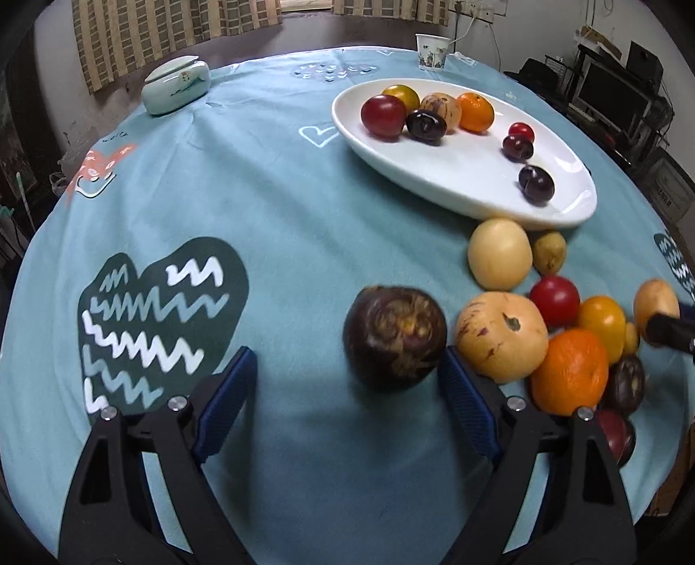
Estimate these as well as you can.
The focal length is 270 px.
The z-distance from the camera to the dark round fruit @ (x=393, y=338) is 10.0 cm.
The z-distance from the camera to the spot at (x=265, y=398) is 10.6 cm.
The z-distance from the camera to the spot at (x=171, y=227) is 16.2 cm.
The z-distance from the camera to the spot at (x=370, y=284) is 13.8 cm.
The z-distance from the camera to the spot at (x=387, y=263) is 14.5 cm.
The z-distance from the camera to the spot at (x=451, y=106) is 19.8 cm.
